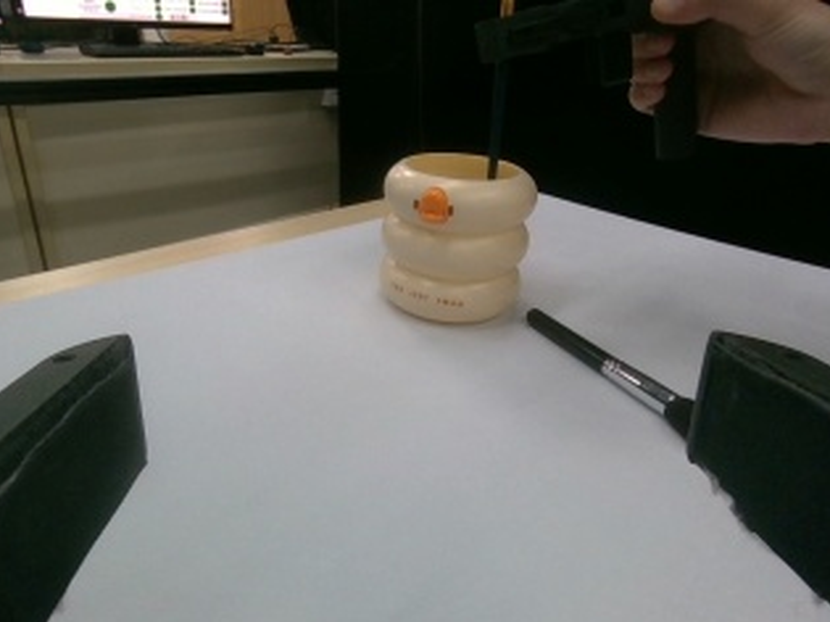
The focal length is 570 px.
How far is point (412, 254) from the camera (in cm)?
37.6
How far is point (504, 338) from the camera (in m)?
0.380
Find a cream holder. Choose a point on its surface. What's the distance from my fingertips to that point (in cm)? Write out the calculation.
Where the fingertips would meet: at (407, 355), depth ≈ 11.4 cm
Cream holder: at (454, 227), depth ≈ 35.6 cm
Ahead = object depth - fingertip depth = 35.6 - 11.4 = 24.2 cm
Right of the fingertips ≈ 5.0 cm
Down from the fingertips ≈ -6.3 cm
Total distance = √(ahead² + right² + down²) = √(24.2² + 5.0² + (-6.3)²) = 25.5 cm
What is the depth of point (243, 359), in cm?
34.4
